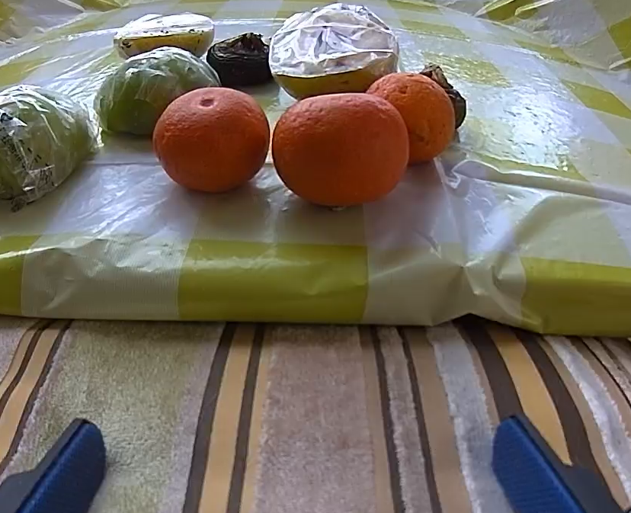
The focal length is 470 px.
estimated 3D distance, the oranges at pixel (341,149) to the point at (131,29) (centimeters) = 18.8
farther one between the oranges at pixel (341,149) and the point at (131,29) = point at (131,29)
farther one between the point at (81,498) and the point at (38,325) = point at (38,325)
farther one between the point at (100,281) and the point at (585,71) = point at (585,71)
viewer distance to the point at (248,11) (centimeters) = 39.5
the point at (38,325) ↔ the point at (585,71) distance (centimeters) = 44.6
distance from camera to the point at (202,144) (centimeters) = 15.0
